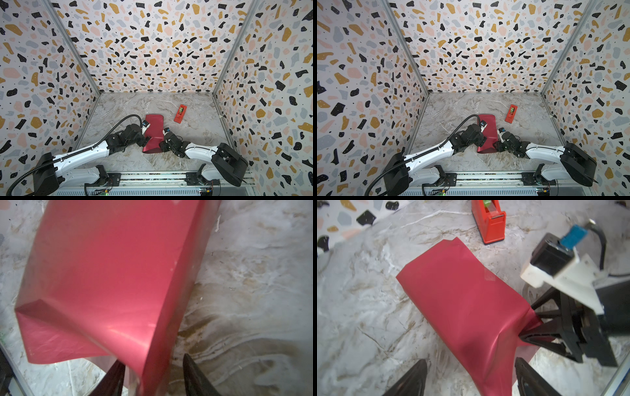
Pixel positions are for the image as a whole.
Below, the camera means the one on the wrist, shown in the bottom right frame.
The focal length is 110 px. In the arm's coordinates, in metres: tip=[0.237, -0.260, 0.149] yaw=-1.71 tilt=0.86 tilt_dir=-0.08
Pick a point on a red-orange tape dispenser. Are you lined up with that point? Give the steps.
Red-orange tape dispenser: pixel (489, 222)
Where the gripper would land, going straight down: (473, 361)
Error right in the image ≈ 0.043 m
Error up in the image ≈ 0.283 m
Image right, in the arm's axes = (cos(yaw), sin(yaw)) = (cos(-1.71), sin(-1.71)) = (-0.139, -0.990)
Image up, in the arm's axes = (-sin(yaw), cos(yaw)) = (0.990, -0.139)
Move = error right × image right + error up × image up = 0.043 × (-0.139, -0.990) + 0.283 × (0.990, -0.139) = (0.274, -0.082) m
Target = tip + move = (0.237, -0.260) + (0.274, -0.082) = (0.511, -0.342) m
Distance to move = √(0.274² + (-0.082)²) = 0.286 m
Lined up (within 0.02 m)? 0.286 ≥ 0.02, so no
